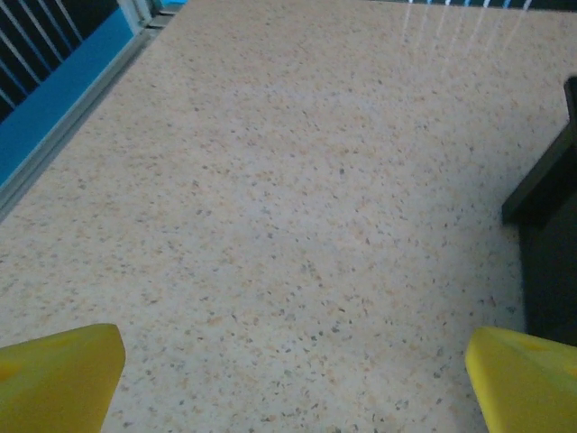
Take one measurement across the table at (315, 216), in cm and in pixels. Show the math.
Physical size ≈ 33.2 cm
Edge pixels: (7, 216), (499, 216)
Size in pixels = 499 − 7 = 492 px
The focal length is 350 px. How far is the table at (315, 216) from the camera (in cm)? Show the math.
Distance = focal length × physical size / size in pixels = 350 × 33.2 / 492 = 23.6 cm
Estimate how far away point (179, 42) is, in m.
0.357
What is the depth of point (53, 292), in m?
0.210
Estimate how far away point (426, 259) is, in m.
0.205
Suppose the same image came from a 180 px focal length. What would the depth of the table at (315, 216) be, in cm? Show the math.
Distance = focal length × physical size / size in pixels = 180 × 33.2 / 492 = 12.1 cm
